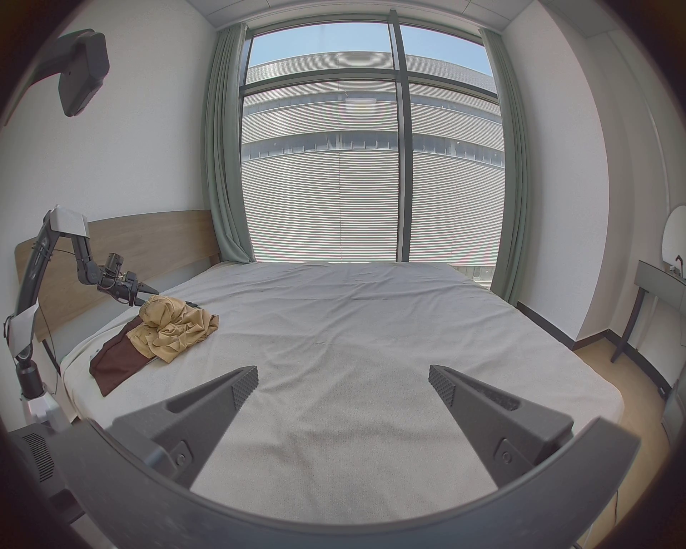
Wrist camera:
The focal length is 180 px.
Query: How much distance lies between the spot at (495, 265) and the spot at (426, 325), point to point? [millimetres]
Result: 1427
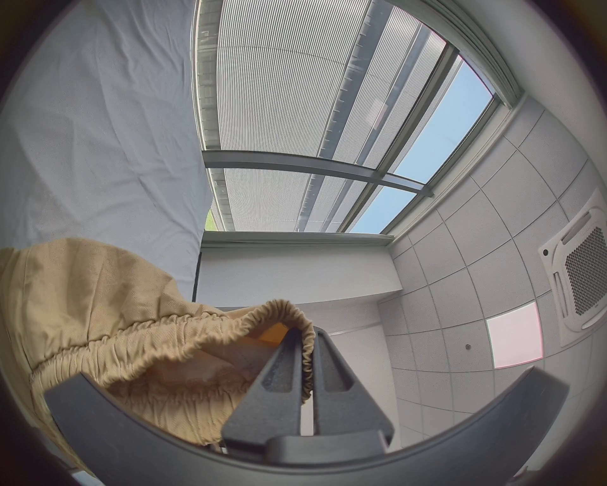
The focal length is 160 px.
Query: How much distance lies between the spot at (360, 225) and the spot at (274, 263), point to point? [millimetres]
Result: 1374
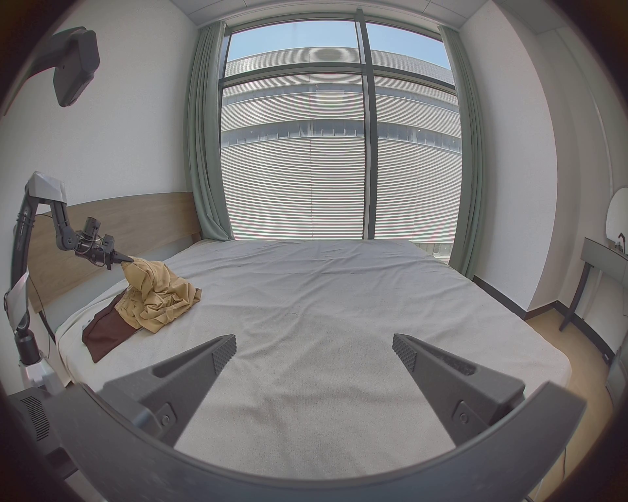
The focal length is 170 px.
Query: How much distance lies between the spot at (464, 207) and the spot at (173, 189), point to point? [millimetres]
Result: 2593
